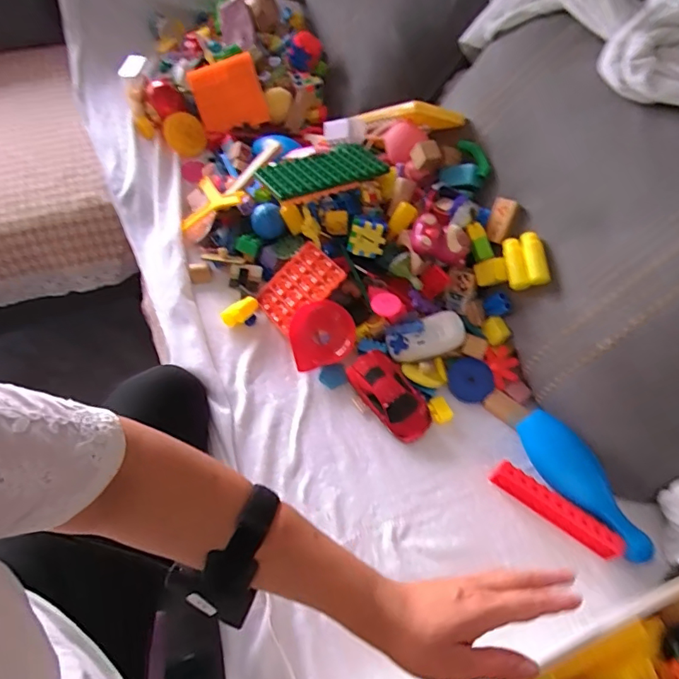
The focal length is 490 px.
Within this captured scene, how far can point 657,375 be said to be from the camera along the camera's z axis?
0.57 m

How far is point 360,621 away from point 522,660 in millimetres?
119

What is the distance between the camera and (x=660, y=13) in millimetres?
585

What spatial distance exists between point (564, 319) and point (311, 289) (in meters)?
0.35

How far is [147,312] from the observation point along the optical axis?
0.79 metres

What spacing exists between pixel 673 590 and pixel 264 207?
0.68m

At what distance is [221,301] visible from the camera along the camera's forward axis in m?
0.76

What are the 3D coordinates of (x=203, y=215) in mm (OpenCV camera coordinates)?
(-220, -200, 792)

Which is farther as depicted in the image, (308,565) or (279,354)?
(279,354)

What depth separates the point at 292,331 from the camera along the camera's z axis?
691 millimetres

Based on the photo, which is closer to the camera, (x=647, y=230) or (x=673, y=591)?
(x=673, y=591)

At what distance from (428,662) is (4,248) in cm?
87.9

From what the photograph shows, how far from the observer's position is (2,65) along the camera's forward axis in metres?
1.09

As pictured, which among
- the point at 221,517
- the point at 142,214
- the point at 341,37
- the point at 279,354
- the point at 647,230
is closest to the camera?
the point at 221,517

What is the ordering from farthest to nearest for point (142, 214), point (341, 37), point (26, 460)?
1. point (341, 37)
2. point (142, 214)
3. point (26, 460)

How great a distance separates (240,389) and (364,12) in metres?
0.83

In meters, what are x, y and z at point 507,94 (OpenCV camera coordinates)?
(0.252, -0.367, 0.735)

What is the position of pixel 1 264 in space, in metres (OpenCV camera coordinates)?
(-0.577, -0.129, 0.837)

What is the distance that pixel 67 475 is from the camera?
0.921 ft

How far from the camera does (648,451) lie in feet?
1.96

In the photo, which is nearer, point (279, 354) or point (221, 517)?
point (221, 517)

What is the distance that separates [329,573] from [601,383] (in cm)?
41.9

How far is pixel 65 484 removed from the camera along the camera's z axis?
0.28m
